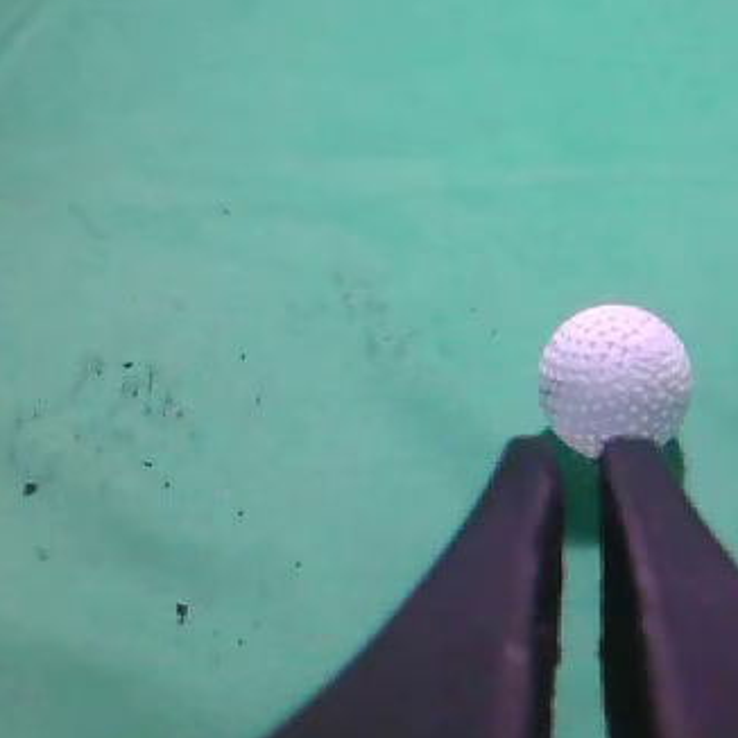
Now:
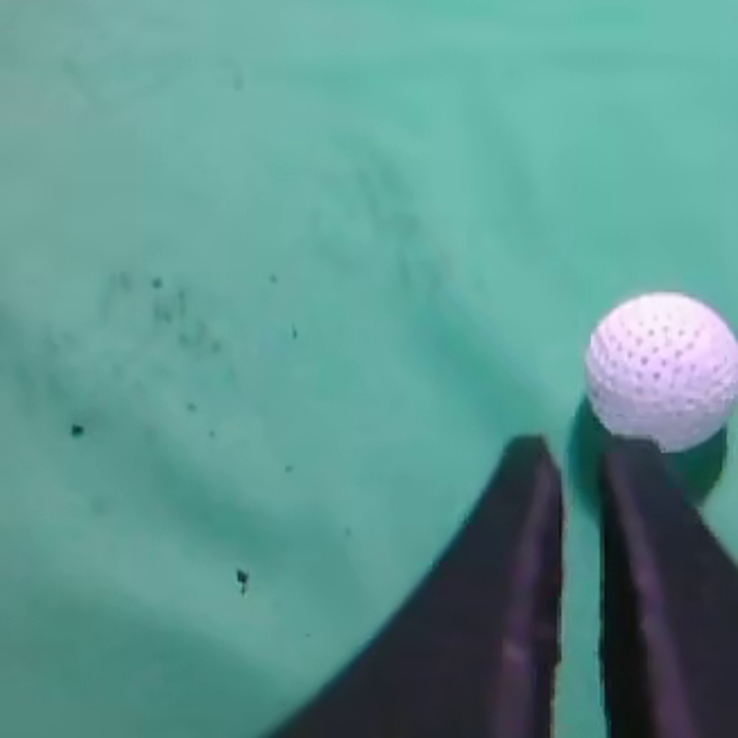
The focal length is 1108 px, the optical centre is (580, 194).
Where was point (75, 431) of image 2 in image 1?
[29, 490]
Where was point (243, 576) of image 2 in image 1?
[182, 609]
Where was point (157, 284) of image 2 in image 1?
[128, 366]
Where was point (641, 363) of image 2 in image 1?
[589, 347]
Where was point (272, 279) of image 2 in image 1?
[243, 357]
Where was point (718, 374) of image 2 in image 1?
[666, 360]
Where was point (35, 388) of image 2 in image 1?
out of view
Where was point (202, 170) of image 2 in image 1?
[186, 278]
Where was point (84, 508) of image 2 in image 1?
[26, 557]
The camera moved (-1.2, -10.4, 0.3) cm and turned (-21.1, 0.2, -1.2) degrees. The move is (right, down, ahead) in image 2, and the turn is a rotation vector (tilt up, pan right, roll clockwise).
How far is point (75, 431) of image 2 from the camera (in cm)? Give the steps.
Match in image 1: (29, 490)
Lens distortion: small
With the camera's turn undone = (29, 490) rotated by (21.1, -0.2, 1.2) degrees = (37, 64)
Disparity in y = 64 - 431 = -367 px
Pixels from centre = 64 - 194 = -130 px
Depth = (focal length * move down - pixels from centre * move ahead) / disparity = (1108 * (-10.4) - (-130) * 0.3) / (-367) = (-11523.2 - (-39)) / (-367) = -11484.2 / (-367) = 31.3 cm
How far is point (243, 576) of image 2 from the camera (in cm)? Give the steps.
Match in image 1: (182, 609)
Lens distortion: small
With the camera's turn undone = (182, 609) rotated by (21.1, -0.2, 1.2) degrees = (199, 176)
Disparity in y = 176 - 576 = -400 px
Pixels from centre = 176 - 194 = -18 px
Depth = (focal length * move down - pixels from centre * move ahead) / disparity = (1108 * (-10.4) - (-18) * 0.3) / (-400) = (-11523.2 - (-5.4)) / (-400) = -11517.8 / (-400) = 28.8 cm
